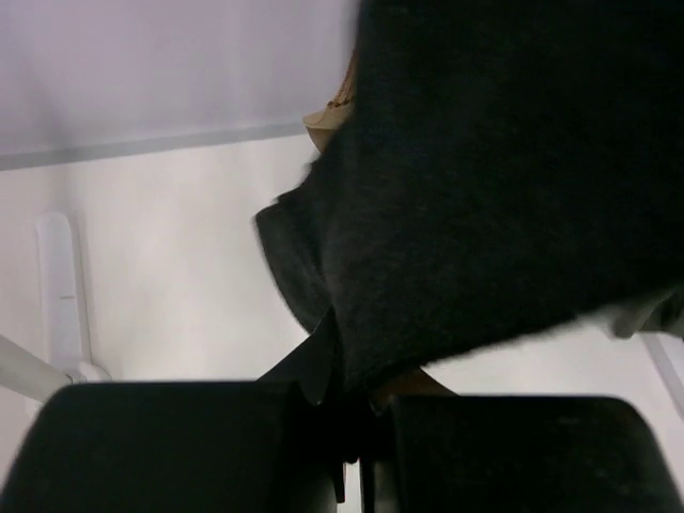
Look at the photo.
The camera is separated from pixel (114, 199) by 45.6 centimetres.
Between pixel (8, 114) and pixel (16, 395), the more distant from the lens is pixel (8, 114).
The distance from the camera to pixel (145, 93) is 46.2 centimetres.
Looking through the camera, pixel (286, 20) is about 44.0 centimetres away.
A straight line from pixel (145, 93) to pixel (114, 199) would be 12.3 centimetres long.
